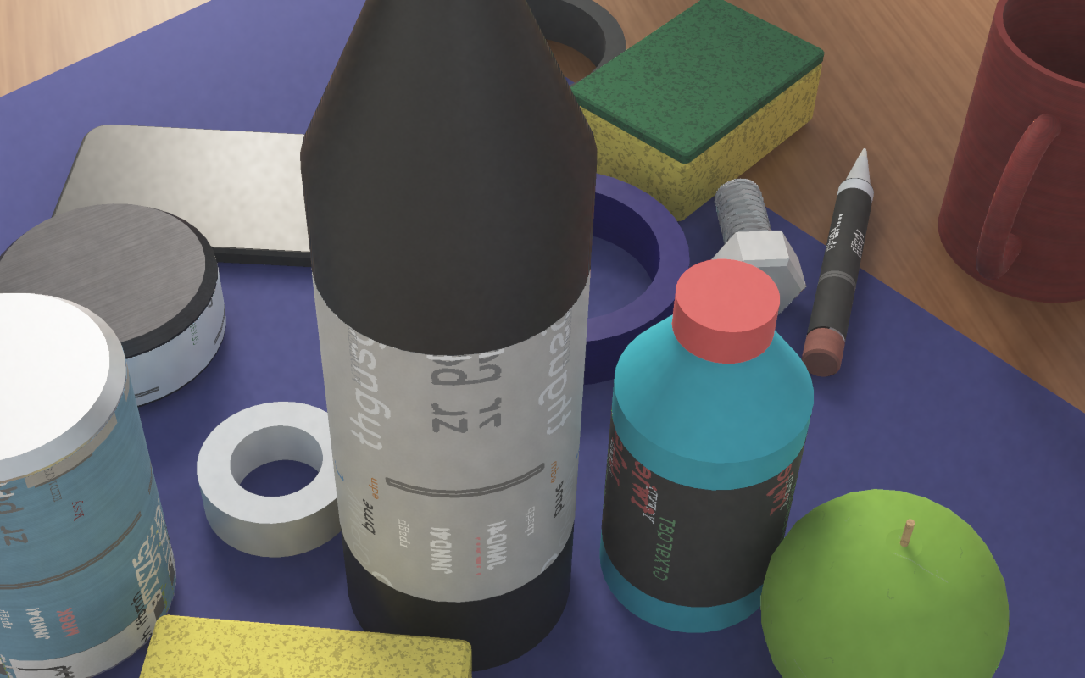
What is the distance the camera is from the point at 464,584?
1.564ft

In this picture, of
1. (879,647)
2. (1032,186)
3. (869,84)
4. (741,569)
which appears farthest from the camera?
(869,84)

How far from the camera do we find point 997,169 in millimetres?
611

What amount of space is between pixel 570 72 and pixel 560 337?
1.127 ft

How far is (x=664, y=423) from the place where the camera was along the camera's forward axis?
0.46 metres

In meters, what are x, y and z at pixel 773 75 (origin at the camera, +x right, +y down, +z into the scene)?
(0.099, -0.113, 0.675)

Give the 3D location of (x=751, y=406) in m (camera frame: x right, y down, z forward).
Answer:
(0.061, 0.020, 0.459)

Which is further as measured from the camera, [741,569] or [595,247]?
[595,247]

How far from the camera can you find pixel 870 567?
0.46 m

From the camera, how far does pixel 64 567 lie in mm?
462

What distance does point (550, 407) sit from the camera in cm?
43.6

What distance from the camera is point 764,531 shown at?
0.49m

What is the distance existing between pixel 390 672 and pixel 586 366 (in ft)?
0.55

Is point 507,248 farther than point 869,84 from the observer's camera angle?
No

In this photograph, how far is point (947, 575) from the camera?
461 mm

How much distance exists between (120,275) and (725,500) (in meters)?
0.25

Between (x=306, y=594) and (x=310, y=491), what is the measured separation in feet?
0.11

